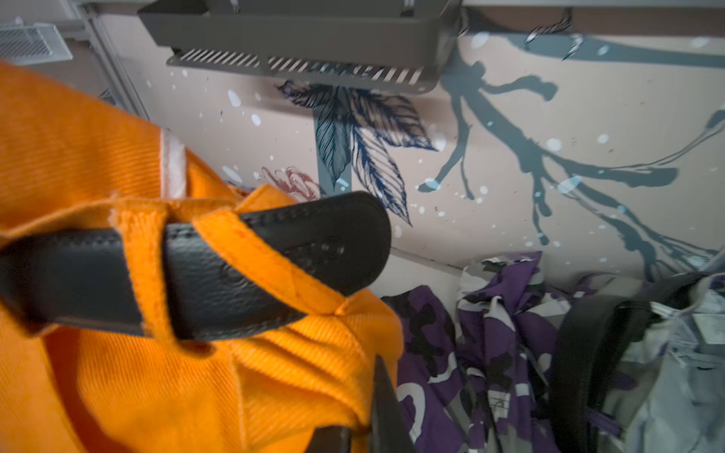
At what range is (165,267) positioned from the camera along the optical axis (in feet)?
0.216

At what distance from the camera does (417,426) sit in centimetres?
31.4

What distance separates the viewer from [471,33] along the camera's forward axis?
33.6cm

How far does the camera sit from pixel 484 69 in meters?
0.352

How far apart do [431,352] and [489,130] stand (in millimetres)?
331

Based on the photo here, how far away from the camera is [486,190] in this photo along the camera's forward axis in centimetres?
44.0

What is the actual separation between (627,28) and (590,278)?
305 millimetres

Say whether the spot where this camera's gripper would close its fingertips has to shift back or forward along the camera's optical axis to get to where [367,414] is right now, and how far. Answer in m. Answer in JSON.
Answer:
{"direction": "back", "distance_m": 0.026}

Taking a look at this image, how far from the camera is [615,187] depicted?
1.173ft

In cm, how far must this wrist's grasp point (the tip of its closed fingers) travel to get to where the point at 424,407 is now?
29.5

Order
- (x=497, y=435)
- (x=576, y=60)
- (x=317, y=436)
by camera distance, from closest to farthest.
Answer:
1. (x=317, y=436)
2. (x=497, y=435)
3. (x=576, y=60)

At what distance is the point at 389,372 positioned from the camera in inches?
3.78

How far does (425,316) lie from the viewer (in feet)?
1.420

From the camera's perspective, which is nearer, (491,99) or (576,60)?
(576,60)

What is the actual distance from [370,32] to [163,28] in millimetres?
290

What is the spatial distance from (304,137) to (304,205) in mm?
508

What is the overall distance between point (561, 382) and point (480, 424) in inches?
3.79

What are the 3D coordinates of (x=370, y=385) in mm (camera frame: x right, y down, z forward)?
(3, 45, 75)

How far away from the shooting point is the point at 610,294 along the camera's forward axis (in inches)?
12.36

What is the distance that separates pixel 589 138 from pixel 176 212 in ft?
1.517

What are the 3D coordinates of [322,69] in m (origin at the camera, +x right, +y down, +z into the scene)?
(-0.043, -0.163, 0.288)

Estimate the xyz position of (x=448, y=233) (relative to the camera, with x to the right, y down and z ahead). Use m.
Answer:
(0.179, 0.019, 0.519)

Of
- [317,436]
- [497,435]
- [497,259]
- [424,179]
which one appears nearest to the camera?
[317,436]

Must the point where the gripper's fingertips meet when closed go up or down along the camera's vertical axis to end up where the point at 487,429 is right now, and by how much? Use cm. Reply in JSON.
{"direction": "down", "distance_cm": 16.1}

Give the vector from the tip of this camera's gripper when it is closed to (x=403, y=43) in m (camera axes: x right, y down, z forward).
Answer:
(0.038, -0.201, 0.131)

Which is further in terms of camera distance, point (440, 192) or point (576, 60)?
point (440, 192)

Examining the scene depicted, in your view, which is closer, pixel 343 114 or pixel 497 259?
pixel 497 259
